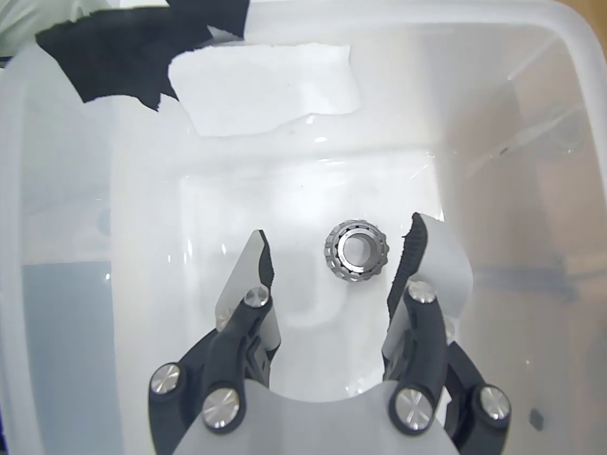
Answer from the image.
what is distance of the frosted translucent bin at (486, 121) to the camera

around 12.2 centimeters

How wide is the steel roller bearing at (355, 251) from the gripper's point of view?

around 4.0 centimeters

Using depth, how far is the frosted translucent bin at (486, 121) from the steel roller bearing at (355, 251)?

around 9.9 centimeters

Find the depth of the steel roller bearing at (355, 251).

around 16.3 centimeters

